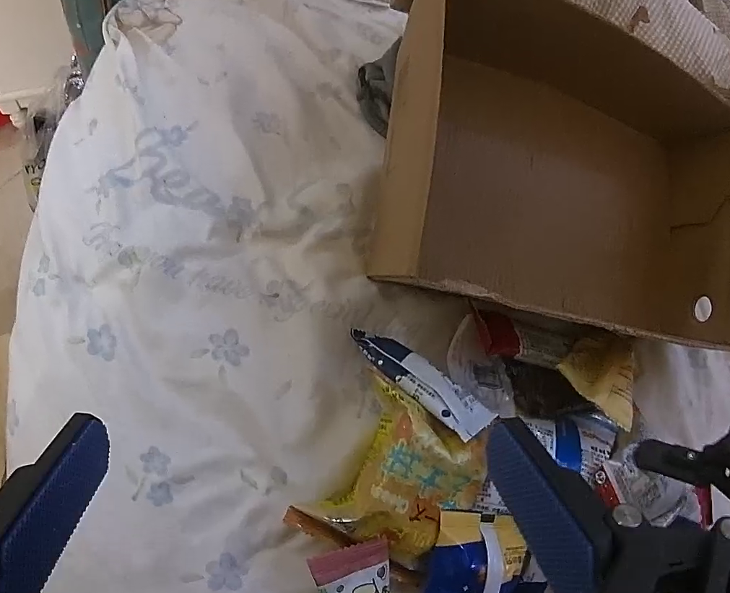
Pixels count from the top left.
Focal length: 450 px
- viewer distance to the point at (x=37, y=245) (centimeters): 24
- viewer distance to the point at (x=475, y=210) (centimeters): 30
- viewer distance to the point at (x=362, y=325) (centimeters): 26
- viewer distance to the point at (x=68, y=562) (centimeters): 16
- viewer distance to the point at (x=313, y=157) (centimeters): 31
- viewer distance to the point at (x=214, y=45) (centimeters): 34
